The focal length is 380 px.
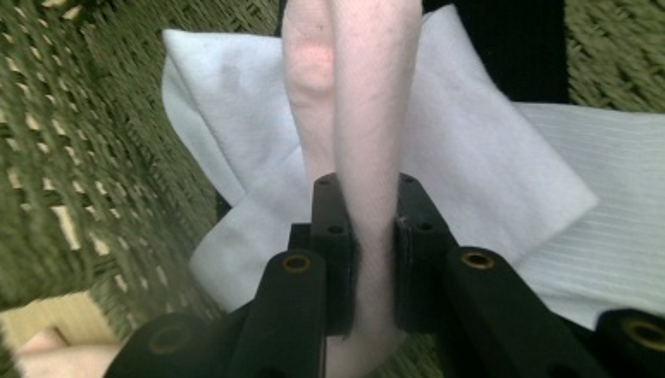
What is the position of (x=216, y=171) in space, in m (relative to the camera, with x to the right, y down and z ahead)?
(-0.049, -0.007, 0.156)

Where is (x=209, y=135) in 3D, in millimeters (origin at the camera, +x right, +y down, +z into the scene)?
(-52, -22, 156)

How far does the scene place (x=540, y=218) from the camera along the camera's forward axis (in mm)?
116

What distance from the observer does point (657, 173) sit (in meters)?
0.13

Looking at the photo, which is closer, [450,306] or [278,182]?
[450,306]

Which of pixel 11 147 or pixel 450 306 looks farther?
pixel 11 147

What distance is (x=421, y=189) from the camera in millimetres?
102

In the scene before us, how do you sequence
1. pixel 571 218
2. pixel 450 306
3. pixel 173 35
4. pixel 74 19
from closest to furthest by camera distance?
pixel 450 306
pixel 571 218
pixel 173 35
pixel 74 19

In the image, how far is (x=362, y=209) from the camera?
85 millimetres

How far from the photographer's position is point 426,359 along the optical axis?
6.09 inches

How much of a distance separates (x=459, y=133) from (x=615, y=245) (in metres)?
0.07

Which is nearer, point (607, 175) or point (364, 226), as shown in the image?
point (364, 226)

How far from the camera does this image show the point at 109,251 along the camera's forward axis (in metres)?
0.12

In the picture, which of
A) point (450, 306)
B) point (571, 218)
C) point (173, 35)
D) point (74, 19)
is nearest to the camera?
point (450, 306)

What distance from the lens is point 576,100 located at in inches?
5.79

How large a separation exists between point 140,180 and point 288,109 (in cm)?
7.5

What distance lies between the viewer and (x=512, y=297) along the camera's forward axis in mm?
61

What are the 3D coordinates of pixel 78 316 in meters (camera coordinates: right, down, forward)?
(-0.137, 0.069, 0.201)

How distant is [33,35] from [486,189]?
193 mm

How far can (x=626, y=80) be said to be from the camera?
14.4 centimetres

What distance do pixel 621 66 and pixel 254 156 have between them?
147mm

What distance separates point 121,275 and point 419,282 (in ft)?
0.32

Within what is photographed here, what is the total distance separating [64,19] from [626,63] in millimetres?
256
